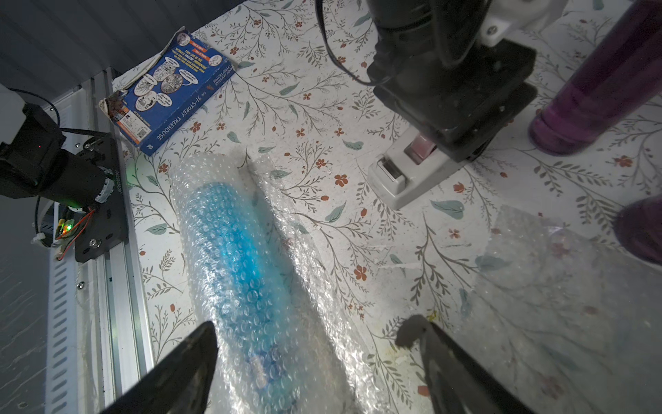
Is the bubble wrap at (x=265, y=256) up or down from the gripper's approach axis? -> down
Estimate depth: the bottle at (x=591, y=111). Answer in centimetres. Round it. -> 19 centimeters
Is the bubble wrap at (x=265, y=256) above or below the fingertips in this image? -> above
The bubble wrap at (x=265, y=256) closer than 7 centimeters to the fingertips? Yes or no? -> no
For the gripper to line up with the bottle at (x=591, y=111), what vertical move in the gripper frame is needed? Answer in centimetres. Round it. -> up 7 centimeters
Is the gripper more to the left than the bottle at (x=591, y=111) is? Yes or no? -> yes
